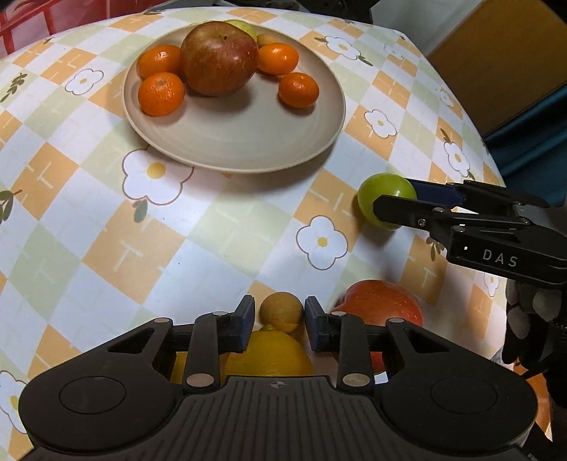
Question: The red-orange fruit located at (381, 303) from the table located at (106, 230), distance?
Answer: 189 millimetres

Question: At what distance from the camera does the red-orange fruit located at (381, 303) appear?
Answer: 151 millimetres

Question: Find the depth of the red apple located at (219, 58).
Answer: 152 millimetres

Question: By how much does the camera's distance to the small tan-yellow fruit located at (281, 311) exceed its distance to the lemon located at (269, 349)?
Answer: 22 millimetres

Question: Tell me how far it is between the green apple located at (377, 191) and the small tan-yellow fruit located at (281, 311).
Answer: 112 millimetres

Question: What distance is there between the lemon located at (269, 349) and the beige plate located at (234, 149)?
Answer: 148 millimetres

